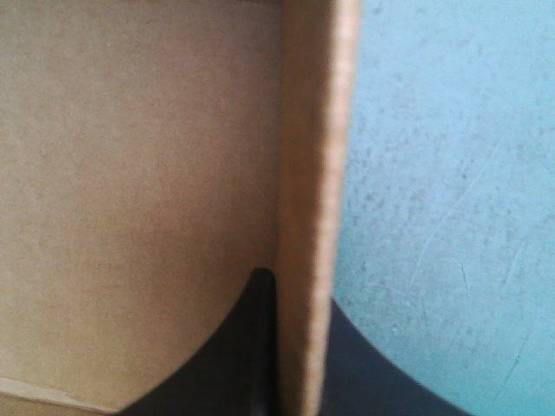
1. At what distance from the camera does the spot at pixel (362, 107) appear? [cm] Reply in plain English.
In camera coordinates, the spot at pixel (362, 107) has a depth of 23.7 cm.
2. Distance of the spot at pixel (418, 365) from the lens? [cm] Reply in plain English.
The spot at pixel (418, 365) appears at a camera distance of 23.8 cm.
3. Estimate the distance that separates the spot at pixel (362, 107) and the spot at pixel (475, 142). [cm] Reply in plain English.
The spot at pixel (362, 107) and the spot at pixel (475, 142) are 6.4 cm apart.
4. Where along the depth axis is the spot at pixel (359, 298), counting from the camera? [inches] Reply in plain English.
In this image, the depth of the spot at pixel (359, 298) is roughly 9.4 in.
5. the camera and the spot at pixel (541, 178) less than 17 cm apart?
no
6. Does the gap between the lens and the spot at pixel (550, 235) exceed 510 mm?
no
